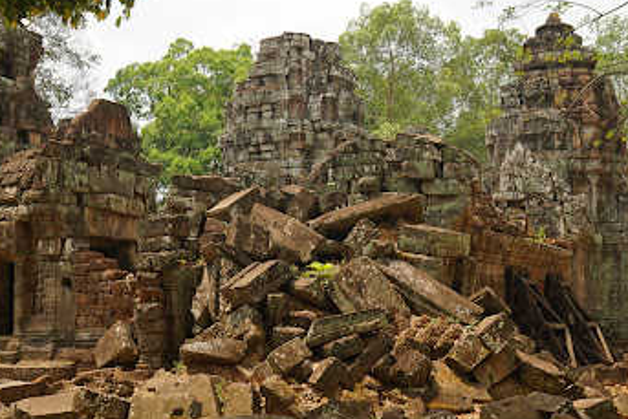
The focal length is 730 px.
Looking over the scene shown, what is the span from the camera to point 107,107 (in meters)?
16.8

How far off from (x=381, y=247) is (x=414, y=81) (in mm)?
30823

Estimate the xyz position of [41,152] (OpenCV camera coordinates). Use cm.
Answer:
(-530, -110, 1396)

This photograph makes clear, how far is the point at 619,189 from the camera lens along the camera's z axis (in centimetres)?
2375

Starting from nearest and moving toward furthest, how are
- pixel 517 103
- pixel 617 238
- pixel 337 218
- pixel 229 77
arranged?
1. pixel 337 218
2. pixel 617 238
3. pixel 517 103
4. pixel 229 77

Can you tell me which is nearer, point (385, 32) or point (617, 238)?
point (617, 238)

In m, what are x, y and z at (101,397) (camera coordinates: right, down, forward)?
(-2.53, 2.25, 8.46)

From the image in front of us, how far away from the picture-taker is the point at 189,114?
35.4 m

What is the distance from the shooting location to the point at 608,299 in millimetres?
22493

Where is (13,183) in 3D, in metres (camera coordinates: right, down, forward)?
(-5.99, -0.51, 14.29)

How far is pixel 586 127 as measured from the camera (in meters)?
23.8

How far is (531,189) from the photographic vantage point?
72.6ft

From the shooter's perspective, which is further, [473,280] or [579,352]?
[579,352]

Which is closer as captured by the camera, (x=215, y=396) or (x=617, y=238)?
(x=215, y=396)

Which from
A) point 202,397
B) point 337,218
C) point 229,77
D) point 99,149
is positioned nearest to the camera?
point 202,397

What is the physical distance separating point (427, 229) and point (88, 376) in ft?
19.1

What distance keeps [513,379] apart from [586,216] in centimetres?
1468

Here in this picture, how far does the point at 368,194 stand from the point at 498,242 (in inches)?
127

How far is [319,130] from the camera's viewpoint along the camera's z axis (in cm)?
2716

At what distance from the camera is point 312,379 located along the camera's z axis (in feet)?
27.7

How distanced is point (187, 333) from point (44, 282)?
4.22m

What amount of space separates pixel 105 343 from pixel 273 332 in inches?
126

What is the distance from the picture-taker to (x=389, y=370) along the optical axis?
28.7 ft
